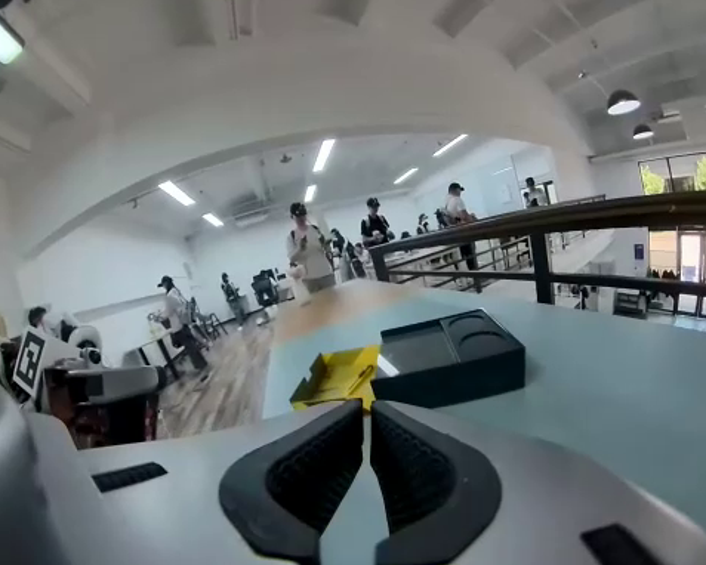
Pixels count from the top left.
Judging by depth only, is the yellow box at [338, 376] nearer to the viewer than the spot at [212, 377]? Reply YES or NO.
YES
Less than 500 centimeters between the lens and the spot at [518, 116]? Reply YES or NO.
YES
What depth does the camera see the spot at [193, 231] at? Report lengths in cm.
498 centimeters
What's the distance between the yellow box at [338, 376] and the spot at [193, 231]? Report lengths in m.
6.19 meters
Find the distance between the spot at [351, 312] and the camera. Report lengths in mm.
1053 millimeters
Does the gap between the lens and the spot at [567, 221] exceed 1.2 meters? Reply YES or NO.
NO
